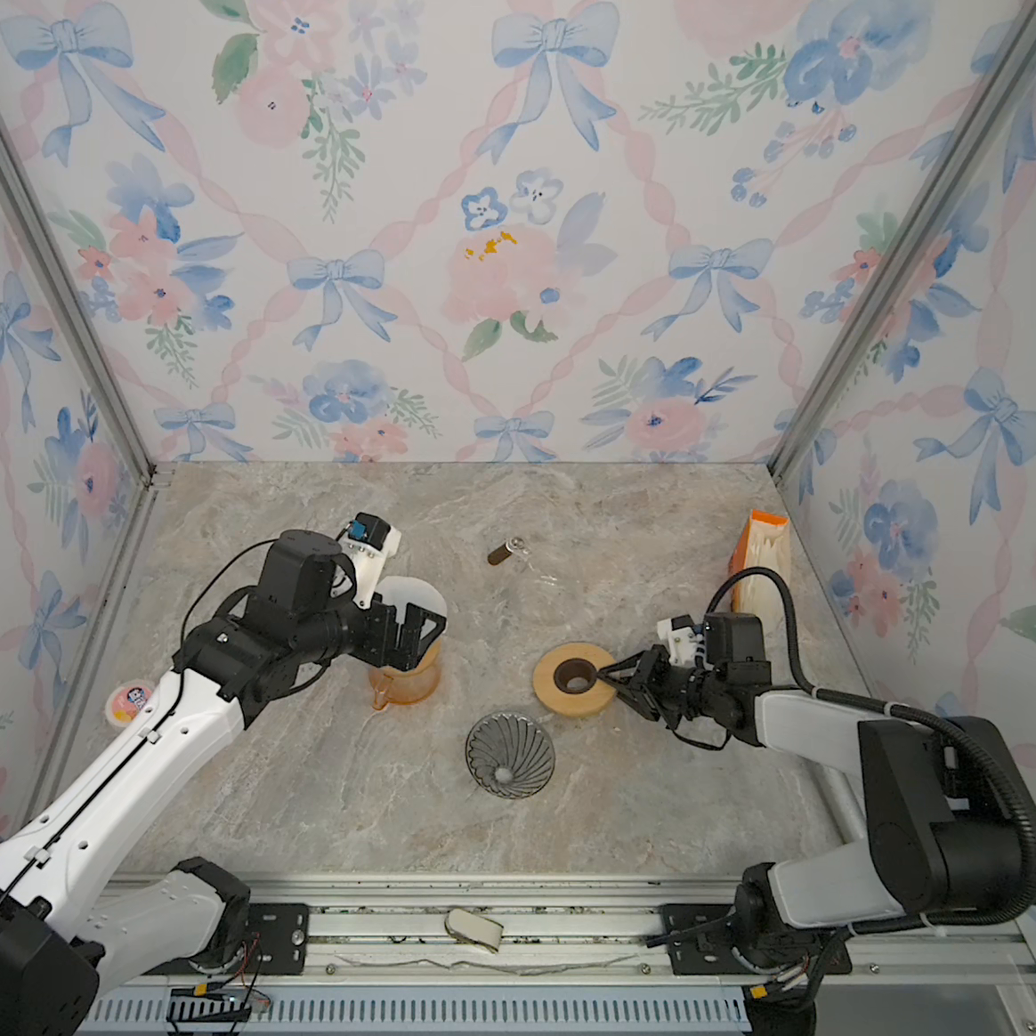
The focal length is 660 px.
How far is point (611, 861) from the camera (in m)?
0.81
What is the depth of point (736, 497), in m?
1.20
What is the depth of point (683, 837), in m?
0.83
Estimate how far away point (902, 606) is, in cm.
95.6
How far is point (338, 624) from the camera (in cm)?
63.9
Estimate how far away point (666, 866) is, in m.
0.81
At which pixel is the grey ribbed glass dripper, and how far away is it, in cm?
(510, 754), 85.8 cm
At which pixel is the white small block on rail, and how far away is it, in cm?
(470, 926), 74.1 cm
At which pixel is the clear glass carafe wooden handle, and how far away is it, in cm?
(502, 550), 100.8 cm
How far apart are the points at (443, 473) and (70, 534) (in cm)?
62.9
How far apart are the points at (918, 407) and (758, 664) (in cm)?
48.9
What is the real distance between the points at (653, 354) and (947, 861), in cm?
82.7
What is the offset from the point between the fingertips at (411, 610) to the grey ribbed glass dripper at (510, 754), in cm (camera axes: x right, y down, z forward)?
12.6, 19.7, 9.5
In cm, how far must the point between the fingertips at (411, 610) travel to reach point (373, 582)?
10.7
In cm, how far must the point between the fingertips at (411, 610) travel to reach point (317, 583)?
20.1
